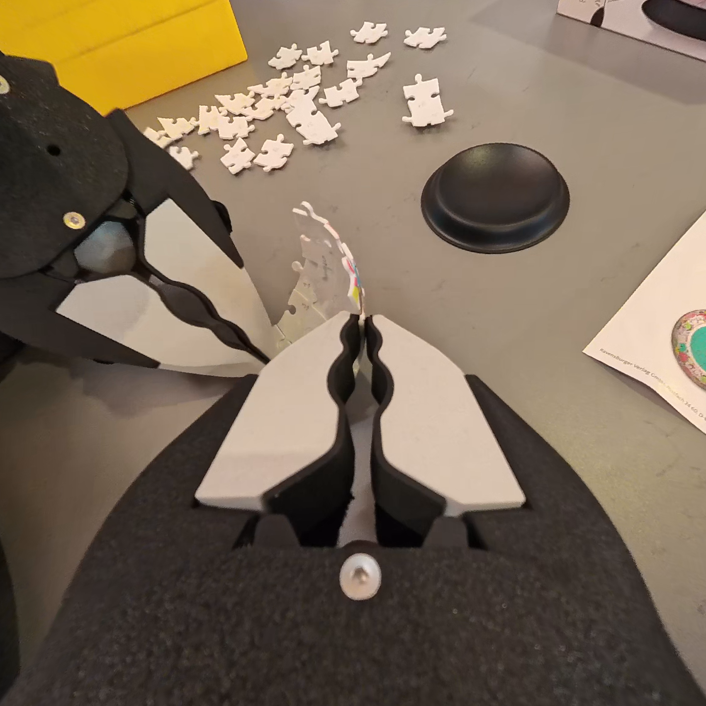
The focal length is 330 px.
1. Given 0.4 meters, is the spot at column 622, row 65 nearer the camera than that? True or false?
True
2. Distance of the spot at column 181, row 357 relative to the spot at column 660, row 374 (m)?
0.222 meters
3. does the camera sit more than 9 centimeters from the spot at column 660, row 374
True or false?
True
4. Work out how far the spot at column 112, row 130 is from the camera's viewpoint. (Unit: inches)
5.0 inches
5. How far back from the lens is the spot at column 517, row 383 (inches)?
6.6 inches
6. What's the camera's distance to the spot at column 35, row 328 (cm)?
12.7 centimeters
